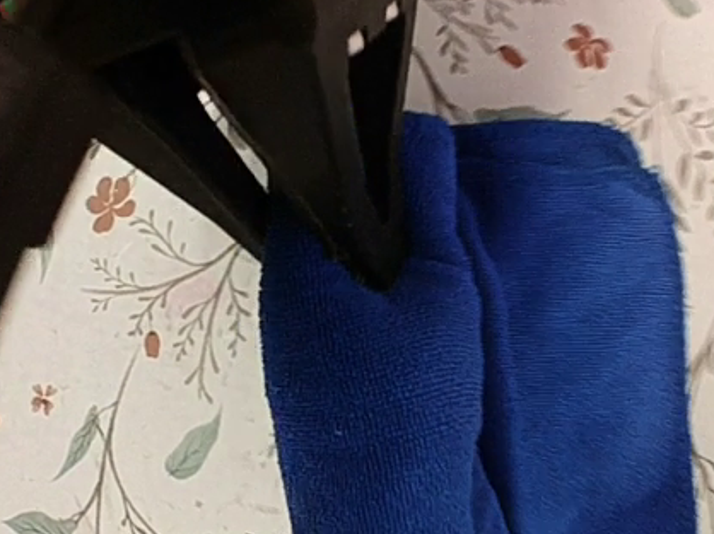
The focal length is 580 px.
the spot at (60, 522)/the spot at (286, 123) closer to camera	The spot at (286, 123)
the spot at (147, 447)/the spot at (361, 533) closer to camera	The spot at (361, 533)
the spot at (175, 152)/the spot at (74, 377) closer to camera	The spot at (175, 152)
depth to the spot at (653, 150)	17.8 centimeters
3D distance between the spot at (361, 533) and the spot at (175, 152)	8.3 centimeters
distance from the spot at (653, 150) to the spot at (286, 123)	14.2 centimeters
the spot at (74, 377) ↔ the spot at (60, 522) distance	5.2 centimeters
